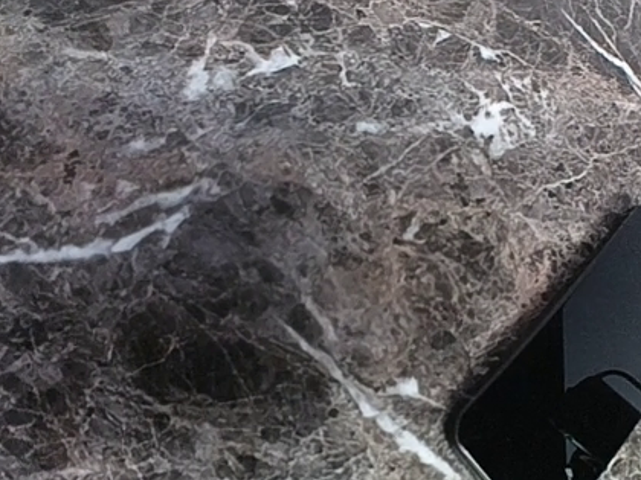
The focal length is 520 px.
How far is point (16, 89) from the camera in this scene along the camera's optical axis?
0.504 feet

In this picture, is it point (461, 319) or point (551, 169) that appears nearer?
point (461, 319)

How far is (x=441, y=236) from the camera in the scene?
0.610ft

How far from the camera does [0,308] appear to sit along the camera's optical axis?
0.140 meters

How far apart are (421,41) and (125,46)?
0.116 meters

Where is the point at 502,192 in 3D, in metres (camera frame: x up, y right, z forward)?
(0.019, 0.072, 0.198)

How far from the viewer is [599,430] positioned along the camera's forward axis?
181mm

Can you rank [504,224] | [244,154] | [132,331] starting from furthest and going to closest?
1. [504,224]
2. [244,154]
3. [132,331]

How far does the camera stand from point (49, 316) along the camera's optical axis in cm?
14.4

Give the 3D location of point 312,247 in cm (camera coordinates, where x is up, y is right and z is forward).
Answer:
(-0.2, -0.3, 17.2)

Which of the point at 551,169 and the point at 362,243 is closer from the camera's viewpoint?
the point at 362,243

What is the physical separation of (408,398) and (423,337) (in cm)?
2.2

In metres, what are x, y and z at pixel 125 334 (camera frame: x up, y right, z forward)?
(-0.028, -0.059, 0.150)

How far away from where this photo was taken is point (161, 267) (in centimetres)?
15.7

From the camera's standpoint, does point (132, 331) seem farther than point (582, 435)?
No

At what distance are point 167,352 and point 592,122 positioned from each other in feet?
0.691

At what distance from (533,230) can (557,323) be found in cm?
3.9

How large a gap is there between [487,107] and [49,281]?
6.93 inches

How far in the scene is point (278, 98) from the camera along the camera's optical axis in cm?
17.9

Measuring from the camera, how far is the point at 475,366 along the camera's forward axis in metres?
0.179

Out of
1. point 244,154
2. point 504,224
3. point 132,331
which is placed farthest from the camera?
point 504,224

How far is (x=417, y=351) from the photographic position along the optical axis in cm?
17.5

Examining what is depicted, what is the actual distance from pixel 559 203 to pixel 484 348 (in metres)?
0.073
